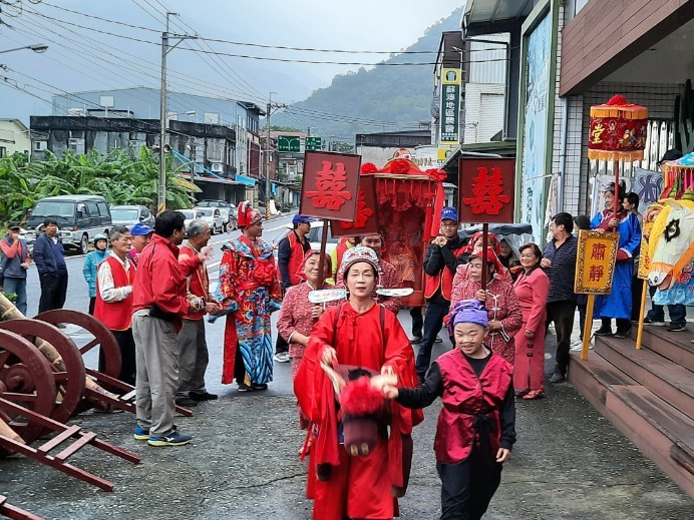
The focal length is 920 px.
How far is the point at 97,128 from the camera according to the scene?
53106mm

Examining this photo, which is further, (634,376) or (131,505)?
(634,376)

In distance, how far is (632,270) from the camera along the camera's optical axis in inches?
383

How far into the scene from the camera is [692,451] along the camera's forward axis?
5.65m

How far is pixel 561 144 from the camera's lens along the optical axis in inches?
562

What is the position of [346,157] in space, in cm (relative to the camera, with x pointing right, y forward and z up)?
(0, 694, 77)

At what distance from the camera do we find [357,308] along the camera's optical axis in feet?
16.6

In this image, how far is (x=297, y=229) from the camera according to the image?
1067 cm

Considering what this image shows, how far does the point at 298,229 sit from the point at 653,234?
15.4 ft

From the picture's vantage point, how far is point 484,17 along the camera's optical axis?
24.0 metres

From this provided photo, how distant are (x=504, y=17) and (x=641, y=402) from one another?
61.4 ft

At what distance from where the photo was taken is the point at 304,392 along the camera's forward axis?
5.04m

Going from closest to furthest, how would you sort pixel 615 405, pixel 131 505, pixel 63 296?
1. pixel 131 505
2. pixel 615 405
3. pixel 63 296

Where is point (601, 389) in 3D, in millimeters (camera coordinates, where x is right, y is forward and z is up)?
(2355, 8278, -1199)

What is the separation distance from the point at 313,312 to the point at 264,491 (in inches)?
47.5

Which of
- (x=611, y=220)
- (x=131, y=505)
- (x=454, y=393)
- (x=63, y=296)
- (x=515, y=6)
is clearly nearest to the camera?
(x=454, y=393)

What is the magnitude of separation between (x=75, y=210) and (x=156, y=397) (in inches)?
866

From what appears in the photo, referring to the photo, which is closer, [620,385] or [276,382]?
[620,385]

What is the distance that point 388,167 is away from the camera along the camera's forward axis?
9.63m

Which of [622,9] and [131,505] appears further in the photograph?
[622,9]

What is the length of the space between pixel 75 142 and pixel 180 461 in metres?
49.2

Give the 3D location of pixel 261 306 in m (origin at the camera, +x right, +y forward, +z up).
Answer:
(-0.84, 9.23, -0.46)

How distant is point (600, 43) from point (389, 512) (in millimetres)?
8331
